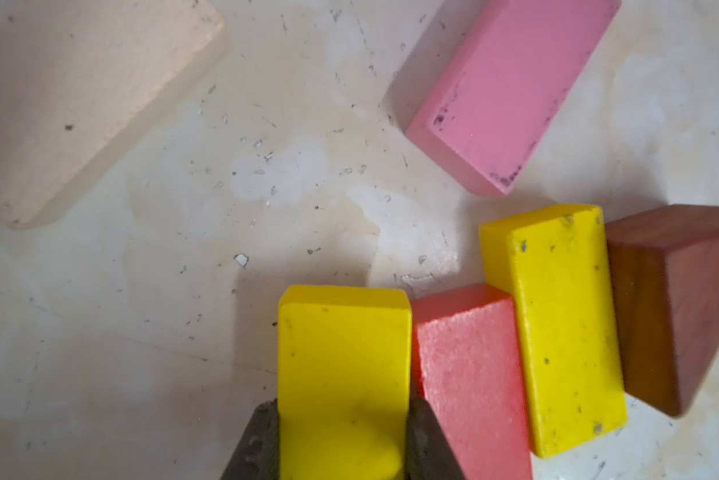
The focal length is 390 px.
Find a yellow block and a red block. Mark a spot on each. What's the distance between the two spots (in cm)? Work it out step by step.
Yellow block: at (343, 388), depth: about 8.6 cm
Red block: at (466, 333), depth: about 9.8 cm
Offset in the image plane: about 3.2 cm
Depth offset = 9.8 - 8.6 = 1.2 cm
Straight-line distance = sqrt(offset in the image plane^2 + depth offset^2) = sqrt(3.2^2 + 1.2^2) = 3.4 cm
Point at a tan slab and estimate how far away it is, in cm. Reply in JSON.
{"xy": [48, 100], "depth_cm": 7.9}
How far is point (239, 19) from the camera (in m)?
0.10
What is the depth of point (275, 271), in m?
0.10
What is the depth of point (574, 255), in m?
0.10
